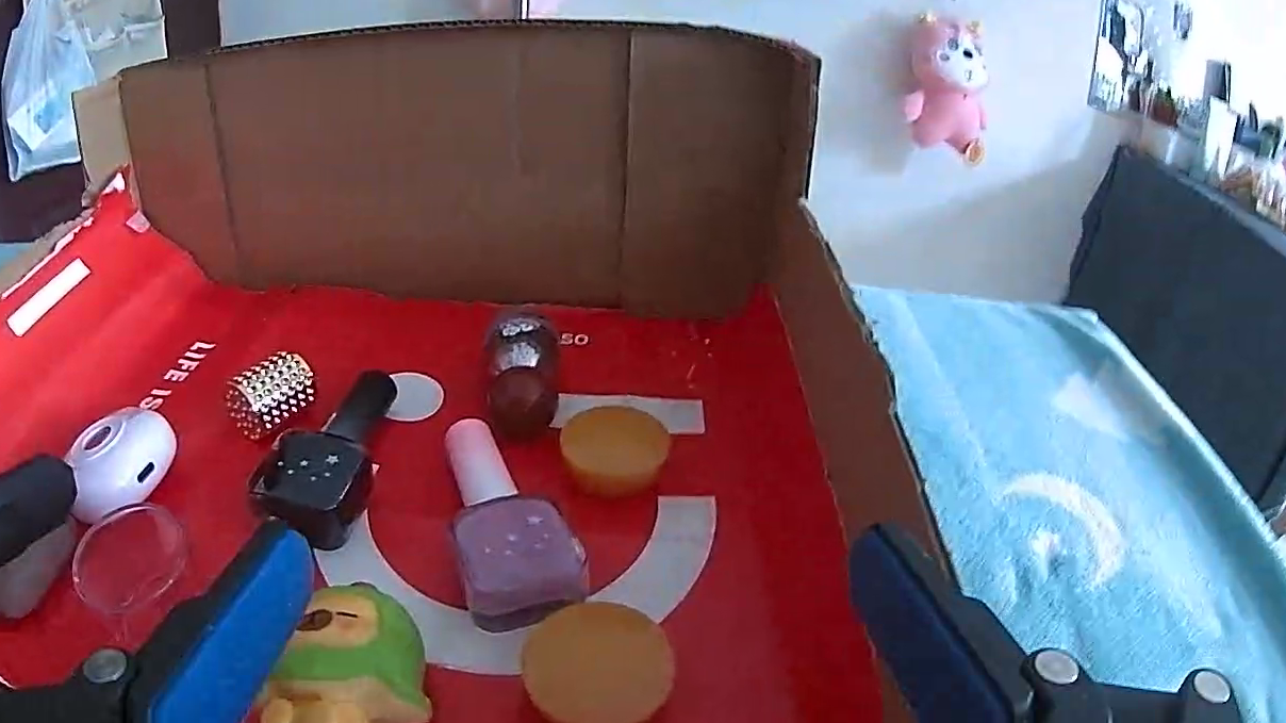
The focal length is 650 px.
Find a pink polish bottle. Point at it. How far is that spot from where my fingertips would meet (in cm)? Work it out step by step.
Where the fingertips would meet: at (583, 520), depth ≈ 12.9 cm
Pink polish bottle: at (520, 556), depth ≈ 17.0 cm
Forward = object depth - fingertip depth = 17.0 - 12.9 = 4.1 cm
Right of the fingertips ≈ -1.7 cm
Down from the fingertips ≈ 2.2 cm
Total distance = √(forward² + right² + down²) = √(4.1² + (-1.7)² + 2.2²) = 5.0 cm
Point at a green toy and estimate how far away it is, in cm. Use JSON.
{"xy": [342, 690], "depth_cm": 11.8}
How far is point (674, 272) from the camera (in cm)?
30.0
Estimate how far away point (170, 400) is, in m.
0.247
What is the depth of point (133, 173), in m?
0.302
